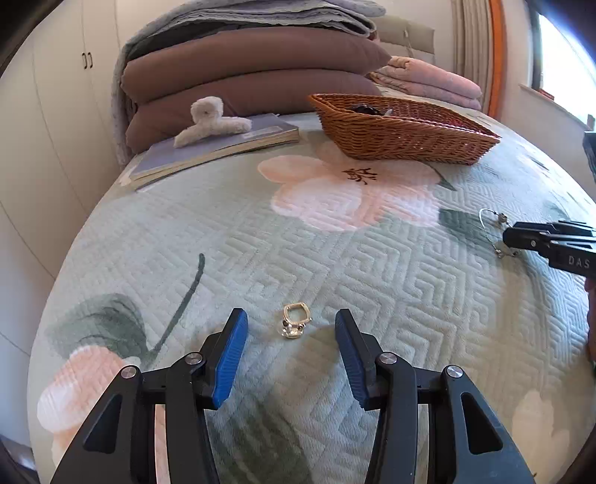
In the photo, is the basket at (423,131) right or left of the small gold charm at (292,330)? Right
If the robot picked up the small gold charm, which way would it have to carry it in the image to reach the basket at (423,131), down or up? Up
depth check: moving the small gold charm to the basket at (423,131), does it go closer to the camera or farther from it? Farther
